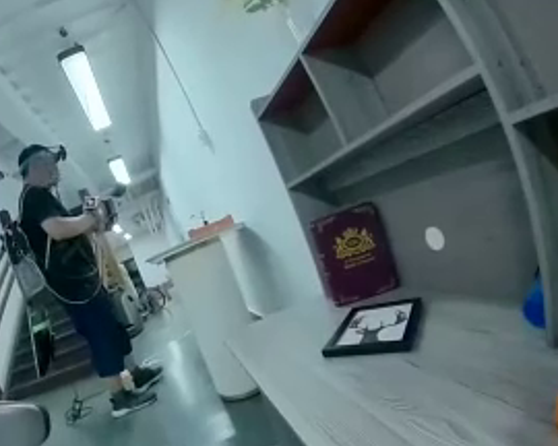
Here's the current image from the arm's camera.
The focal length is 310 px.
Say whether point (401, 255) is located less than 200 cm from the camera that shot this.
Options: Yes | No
Yes
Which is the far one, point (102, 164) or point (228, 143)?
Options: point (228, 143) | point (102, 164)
point (102, 164)
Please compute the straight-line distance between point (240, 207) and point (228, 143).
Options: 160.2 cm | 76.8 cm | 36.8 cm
36.8 cm
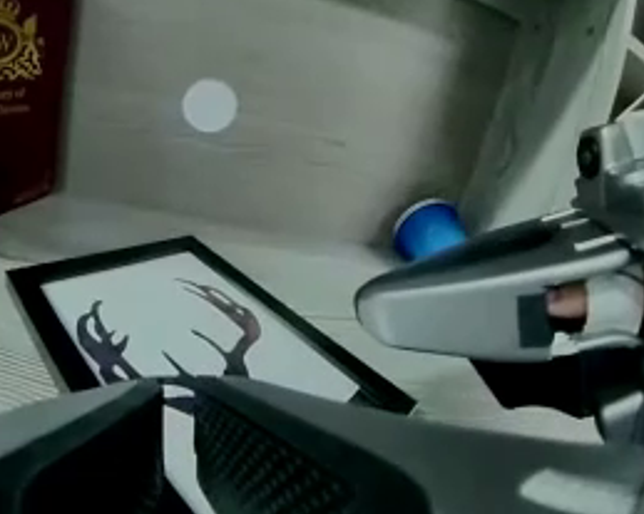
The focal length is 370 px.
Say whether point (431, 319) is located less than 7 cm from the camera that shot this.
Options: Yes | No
No
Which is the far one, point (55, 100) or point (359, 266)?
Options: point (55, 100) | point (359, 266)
point (359, 266)
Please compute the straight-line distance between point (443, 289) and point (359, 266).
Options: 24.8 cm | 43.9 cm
24.8 cm
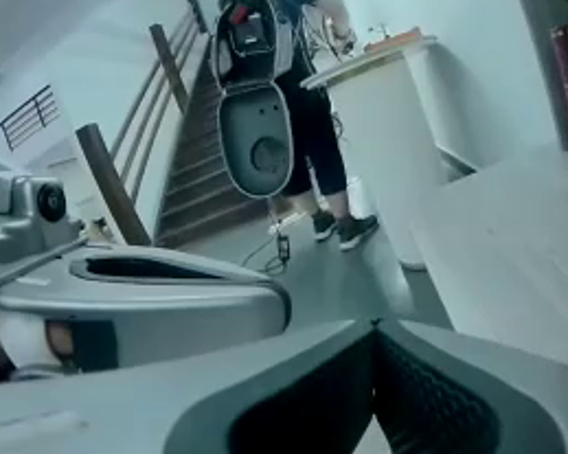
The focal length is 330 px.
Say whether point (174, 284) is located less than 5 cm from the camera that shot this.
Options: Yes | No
No
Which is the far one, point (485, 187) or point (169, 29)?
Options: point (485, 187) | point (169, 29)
point (169, 29)
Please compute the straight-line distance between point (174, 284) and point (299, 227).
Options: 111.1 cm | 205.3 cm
205.3 cm
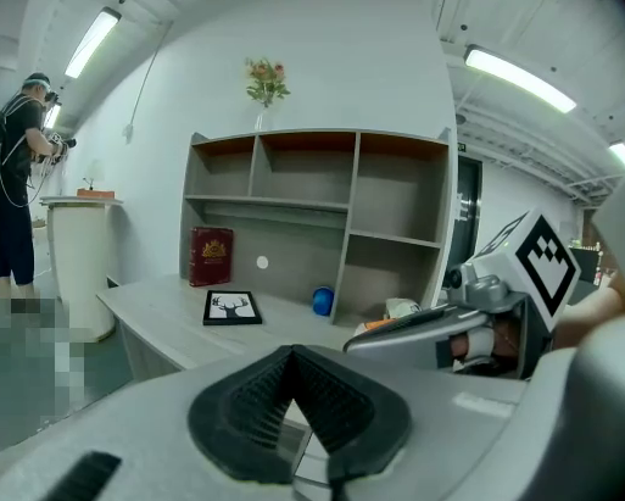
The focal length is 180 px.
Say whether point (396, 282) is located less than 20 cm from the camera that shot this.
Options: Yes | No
No
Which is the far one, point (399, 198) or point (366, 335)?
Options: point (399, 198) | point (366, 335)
point (399, 198)
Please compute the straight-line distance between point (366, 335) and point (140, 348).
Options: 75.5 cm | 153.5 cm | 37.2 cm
75.5 cm
